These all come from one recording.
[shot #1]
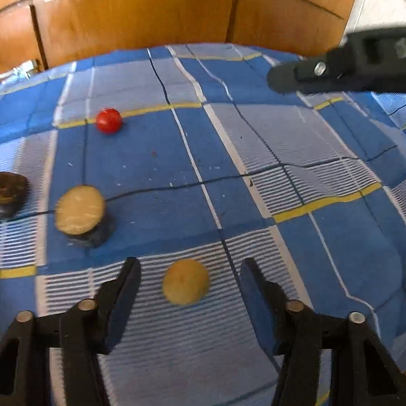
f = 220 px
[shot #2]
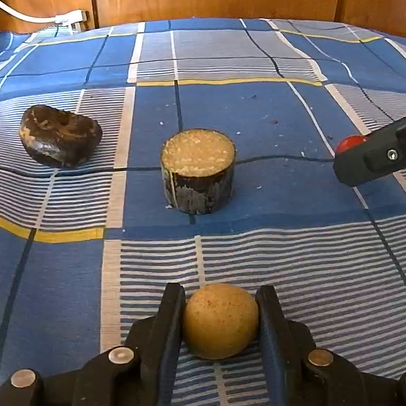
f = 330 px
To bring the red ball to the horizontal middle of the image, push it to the left.
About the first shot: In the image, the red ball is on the left.
